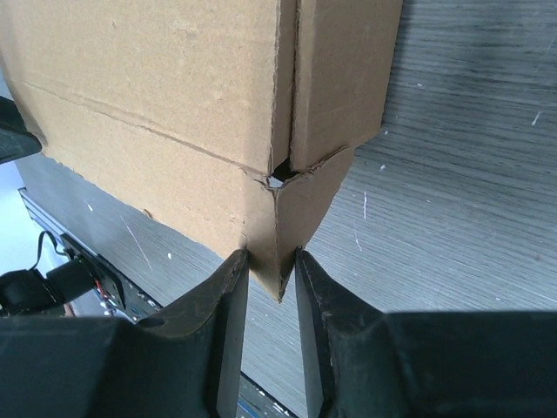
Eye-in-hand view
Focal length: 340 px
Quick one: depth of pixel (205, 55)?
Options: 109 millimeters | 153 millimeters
109 millimeters
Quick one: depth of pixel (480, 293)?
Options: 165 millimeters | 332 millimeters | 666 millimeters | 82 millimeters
165 millimeters
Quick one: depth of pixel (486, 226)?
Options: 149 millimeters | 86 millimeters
149 millimeters
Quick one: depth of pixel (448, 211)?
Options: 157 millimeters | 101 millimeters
157 millimeters
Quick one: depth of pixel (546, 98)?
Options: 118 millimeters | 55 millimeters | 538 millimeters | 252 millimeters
118 millimeters
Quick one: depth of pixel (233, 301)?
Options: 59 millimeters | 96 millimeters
96 millimeters
